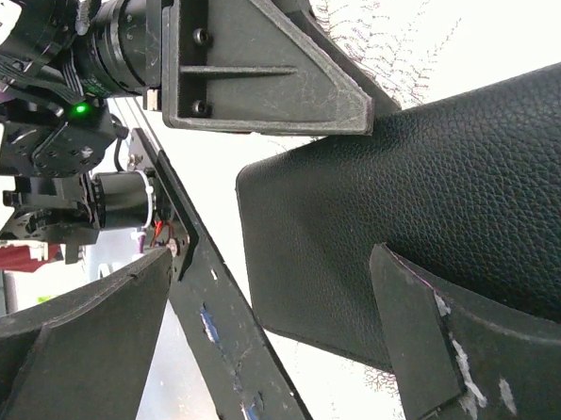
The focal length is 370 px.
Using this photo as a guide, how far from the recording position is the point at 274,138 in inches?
9.32

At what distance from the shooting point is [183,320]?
1.267 ft

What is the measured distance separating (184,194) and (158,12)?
0.223 metres

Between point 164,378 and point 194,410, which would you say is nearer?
point 194,410

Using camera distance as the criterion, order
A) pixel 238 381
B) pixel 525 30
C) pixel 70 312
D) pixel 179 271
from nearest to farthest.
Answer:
pixel 70 312 < pixel 525 30 < pixel 238 381 < pixel 179 271

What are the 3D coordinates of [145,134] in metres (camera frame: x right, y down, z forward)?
(-0.160, -0.090, 0.437)

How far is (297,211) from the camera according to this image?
187mm

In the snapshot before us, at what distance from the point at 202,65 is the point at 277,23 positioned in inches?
1.52

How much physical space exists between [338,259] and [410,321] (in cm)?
6.2

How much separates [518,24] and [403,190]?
0.221 ft

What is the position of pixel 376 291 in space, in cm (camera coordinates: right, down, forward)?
(3.8, 3.2, 14.8)

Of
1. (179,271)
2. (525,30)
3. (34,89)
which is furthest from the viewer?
(179,271)

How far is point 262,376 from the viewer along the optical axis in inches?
10.98

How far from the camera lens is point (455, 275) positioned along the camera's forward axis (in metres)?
0.124

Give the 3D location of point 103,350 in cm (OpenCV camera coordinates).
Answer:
(-4.4, 3.5, 9.0)

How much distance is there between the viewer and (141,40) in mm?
178

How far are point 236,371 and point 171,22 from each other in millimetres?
265

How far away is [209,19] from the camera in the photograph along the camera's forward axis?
15.4 centimetres

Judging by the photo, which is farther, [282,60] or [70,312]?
[282,60]

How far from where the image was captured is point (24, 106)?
0.218 meters

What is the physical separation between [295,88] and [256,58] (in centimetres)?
2.1

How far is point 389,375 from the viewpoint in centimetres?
18.0
